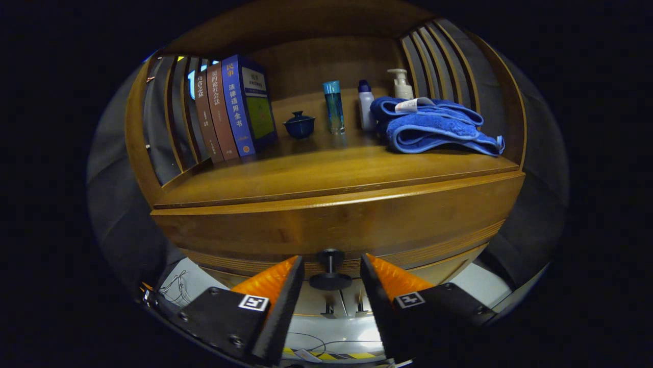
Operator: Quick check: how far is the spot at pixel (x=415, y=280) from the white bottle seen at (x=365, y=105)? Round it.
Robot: 14 in
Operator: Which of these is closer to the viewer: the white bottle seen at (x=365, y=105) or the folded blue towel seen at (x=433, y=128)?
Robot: the folded blue towel
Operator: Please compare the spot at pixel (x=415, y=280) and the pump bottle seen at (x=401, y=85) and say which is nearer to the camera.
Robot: the spot at pixel (x=415, y=280)
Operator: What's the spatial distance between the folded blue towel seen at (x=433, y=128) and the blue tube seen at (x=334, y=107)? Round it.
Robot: 9 in
